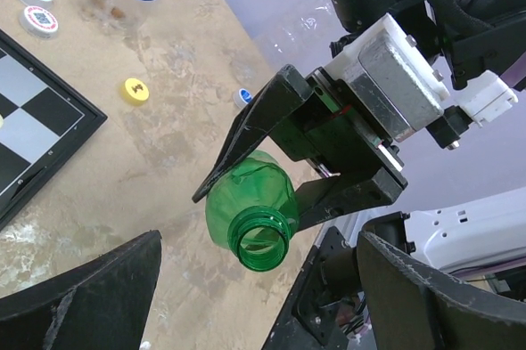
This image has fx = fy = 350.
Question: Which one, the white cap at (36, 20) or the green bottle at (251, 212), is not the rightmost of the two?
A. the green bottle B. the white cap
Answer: B

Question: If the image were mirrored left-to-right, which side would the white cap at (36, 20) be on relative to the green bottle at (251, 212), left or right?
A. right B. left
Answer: A

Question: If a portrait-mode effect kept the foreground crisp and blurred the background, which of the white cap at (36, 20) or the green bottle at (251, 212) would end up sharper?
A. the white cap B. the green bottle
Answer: B

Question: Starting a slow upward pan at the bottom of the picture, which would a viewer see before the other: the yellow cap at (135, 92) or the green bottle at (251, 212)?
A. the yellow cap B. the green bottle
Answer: B

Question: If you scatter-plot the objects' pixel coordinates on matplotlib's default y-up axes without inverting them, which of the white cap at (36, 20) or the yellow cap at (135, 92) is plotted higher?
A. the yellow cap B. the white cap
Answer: A

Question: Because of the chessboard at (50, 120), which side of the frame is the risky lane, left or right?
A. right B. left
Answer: B

